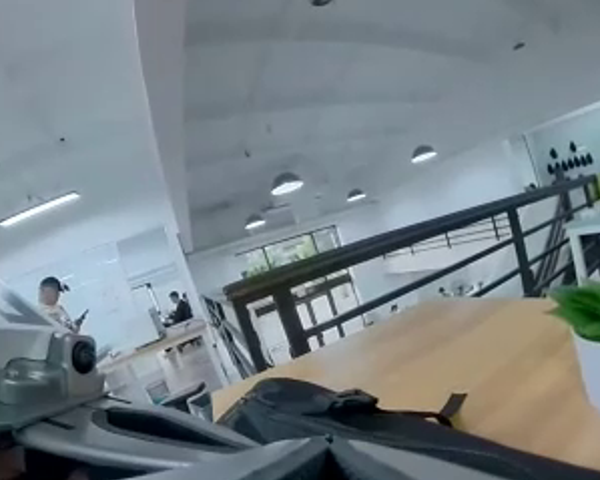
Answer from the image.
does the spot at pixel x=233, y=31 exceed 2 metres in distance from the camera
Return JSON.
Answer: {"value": true}
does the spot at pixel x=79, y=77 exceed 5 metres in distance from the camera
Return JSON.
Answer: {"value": false}
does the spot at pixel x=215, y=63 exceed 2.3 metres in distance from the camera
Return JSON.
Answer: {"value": true}
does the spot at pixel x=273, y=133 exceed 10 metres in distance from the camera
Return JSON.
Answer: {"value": false}
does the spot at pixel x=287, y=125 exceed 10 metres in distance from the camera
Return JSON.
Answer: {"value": false}
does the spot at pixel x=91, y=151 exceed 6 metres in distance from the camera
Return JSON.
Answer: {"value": false}
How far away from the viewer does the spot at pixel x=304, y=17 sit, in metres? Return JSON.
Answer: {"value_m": 3.14}
